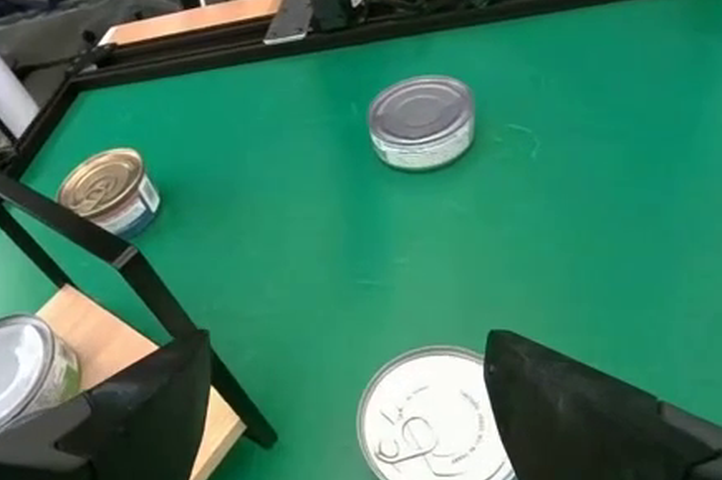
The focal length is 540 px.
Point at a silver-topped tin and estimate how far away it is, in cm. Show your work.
Position in the image: (419, 116)
Edge pixels: (368, 123), (474, 123)
Size in the image = 474 - 368 = 106 px
Actual size ~ 8.3 cm
Depth = focal length * actual size / size in the image = 540 * 8.3 / 106 = 42.3 cm
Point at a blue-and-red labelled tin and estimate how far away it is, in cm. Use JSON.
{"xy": [108, 191], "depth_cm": 47.0}
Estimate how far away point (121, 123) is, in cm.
62.4
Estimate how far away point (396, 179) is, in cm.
43.9
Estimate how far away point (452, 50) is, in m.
0.529
